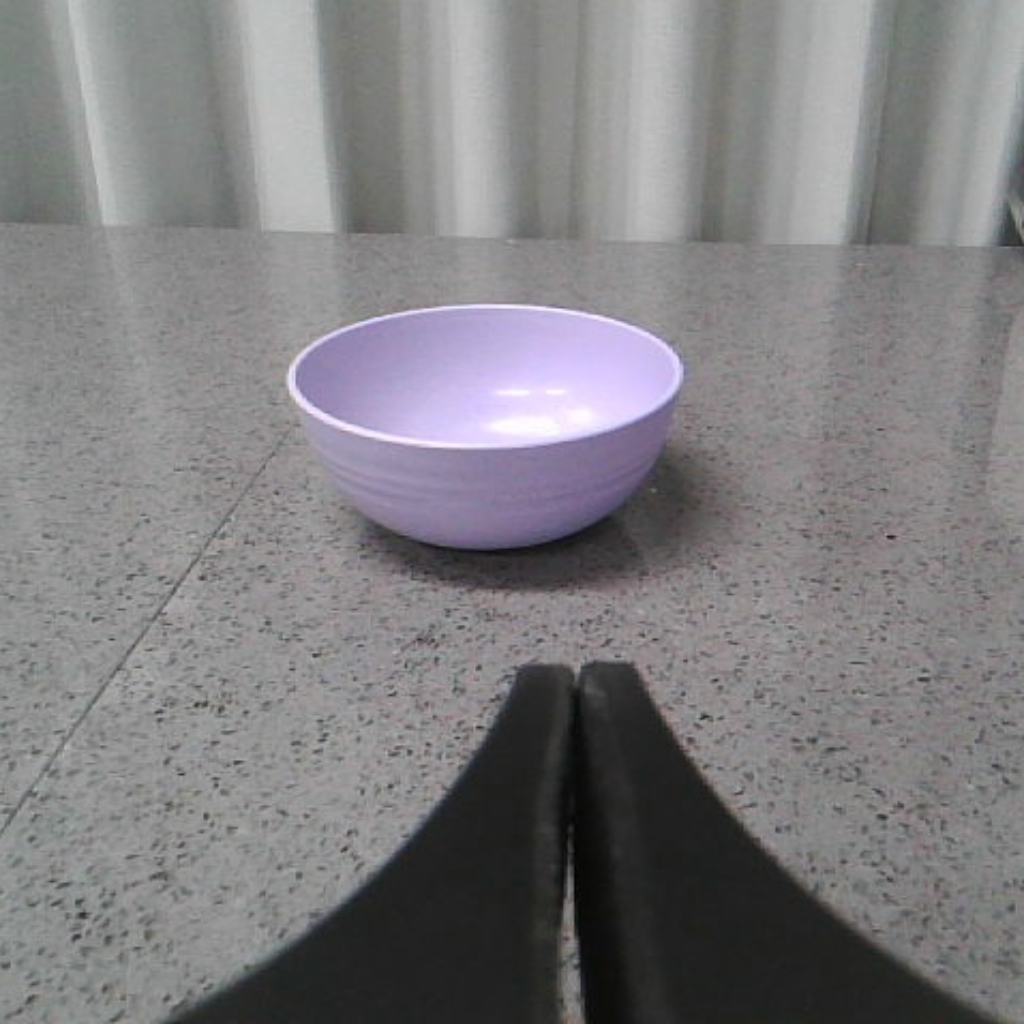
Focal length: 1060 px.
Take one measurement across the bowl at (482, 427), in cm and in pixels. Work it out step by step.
Physical span ~ 11.4 cm
Opposite edges: (305, 427), (667, 427)
Span in pixels = 667 - 305 = 362 px
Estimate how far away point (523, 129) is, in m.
0.748
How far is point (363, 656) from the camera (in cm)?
31.3
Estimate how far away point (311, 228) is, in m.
0.772
